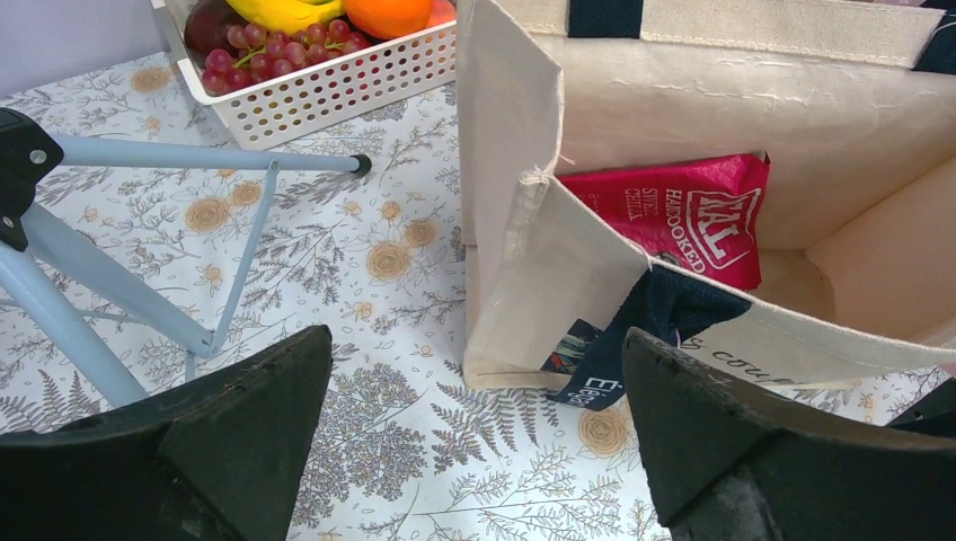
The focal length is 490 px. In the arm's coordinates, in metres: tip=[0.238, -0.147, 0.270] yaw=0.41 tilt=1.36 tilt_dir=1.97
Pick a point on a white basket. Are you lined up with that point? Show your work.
White basket: at (290, 106)
Spot straight below the gripper: (460, 453)
Error right in the image ≈ -0.170 m
Error up in the image ≈ 0.306 m
Image right, in the arm's axes = (cos(yaw), sin(yaw)) = (cos(0.41), sin(0.41)) = (0.917, 0.399)
Image up, in the arm's axes = (-sin(yaw), cos(yaw)) = (-0.399, 0.917)
Move = error right × image right + error up × image up = -0.170 × (0.917, 0.399) + 0.306 × (-0.399, 0.917) = (-0.278, 0.213) m
Goal = tip + move = (0.238, -0.147) + (-0.278, 0.213) = (-0.040, 0.066) m
Length of the move = √((-0.278)² + 0.213²) = 0.350 m
Lined up (within 0.02 m)? 0.350 ≥ 0.02, so no
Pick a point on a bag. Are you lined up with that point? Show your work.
Bag: at (791, 79)
Spot straight below the gripper: (460, 453)
Error right in the image ≈ 0.179 m
Error up in the image ≈ 0.170 m
Image right, in the arm's axes = (cos(yaw), sin(yaw)) = (cos(0.41), sin(0.41)) = (0.917, 0.399)
Image up, in the arm's axes = (-sin(yaw), cos(yaw)) = (-0.399, 0.917)
Move = error right × image right + error up × image up = 0.179 × (0.917, 0.399) + 0.170 × (-0.399, 0.917) = (0.096, 0.227) m
Goal = tip + move = (0.238, -0.147) + (0.096, 0.227) = (0.334, 0.080) m
Length of the move = √(0.096² + 0.227²) = 0.246 m
Lined up (within 0.02 m)? 0.246 ≥ 0.02, so no
